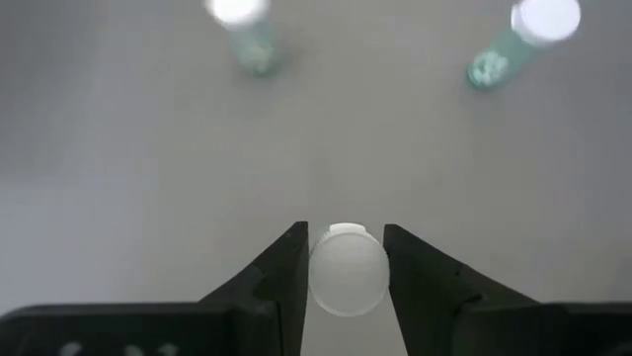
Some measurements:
[INFO] the spot at pixel column 531, row 19 range from camera: 6 inches
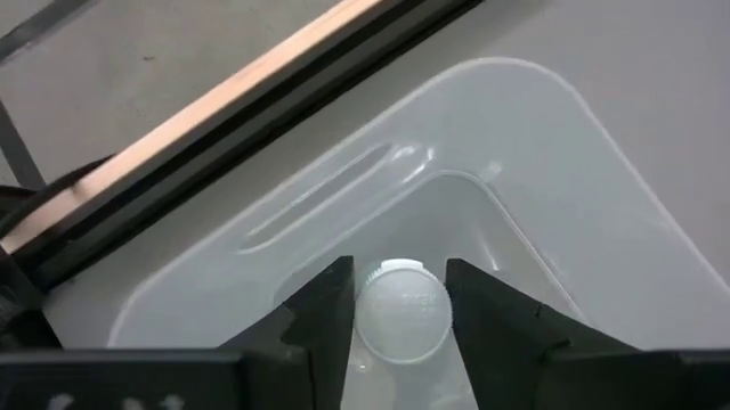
[INFO] the spot at pixel column 205, row 309 range from camera: 7 inches
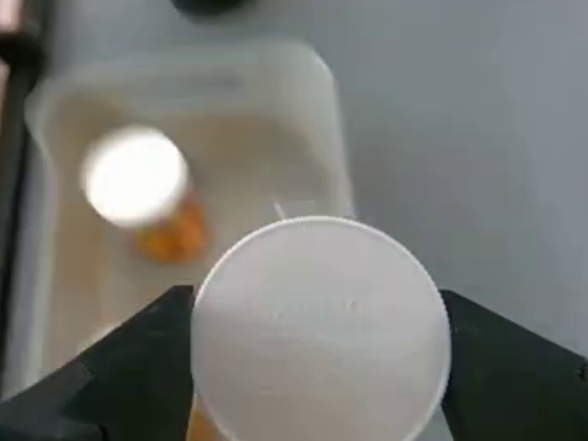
[INFO] the spot at pixel column 18, row 92 range from camera: 14 inches
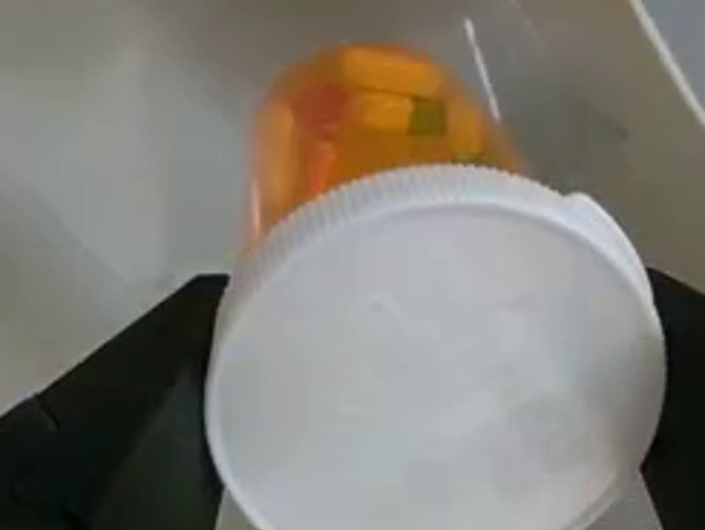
[INFO] the spot at pixel column 392, row 407 range from camera: 4 inches
